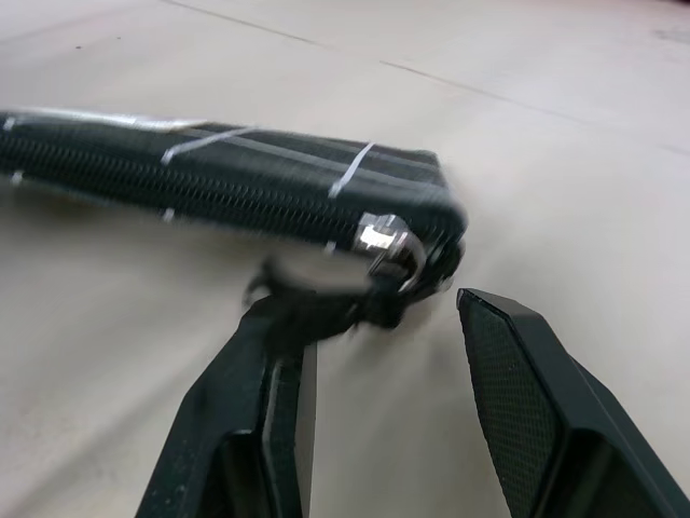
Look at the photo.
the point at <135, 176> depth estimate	10.9 cm
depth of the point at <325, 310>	8.1 cm
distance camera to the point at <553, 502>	6.2 cm
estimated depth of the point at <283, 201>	10.7 cm
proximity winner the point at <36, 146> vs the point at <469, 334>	the point at <469, 334>
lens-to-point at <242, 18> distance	31.8 cm
